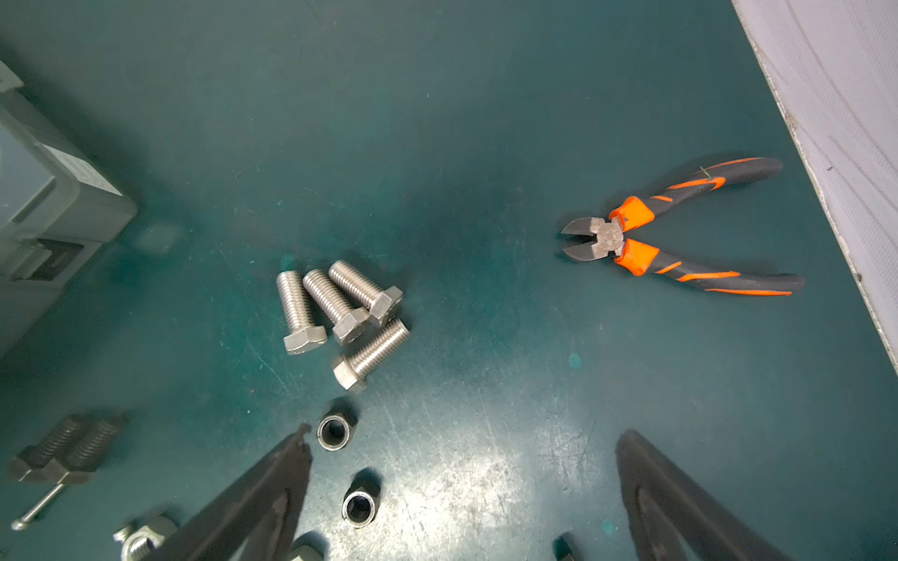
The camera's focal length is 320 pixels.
Nudging the small nut at pixel (x=338, y=423) sideways with fingers on its left side in the camera's view: away from the gripper or toward the gripper?
(A) toward the gripper
(B) away from the gripper
A
With respect to the small nut at pixel (x=338, y=423), does a leftward slide of the gripper in the camera image move it away from it or toward it?
(A) away from it
(B) toward it
B
If this image is rotated 90 degrees counterclockwise, would the silver hex bolt at pixel (x=347, y=318) end up below or above the gripper?
(A) below
(B) above
A
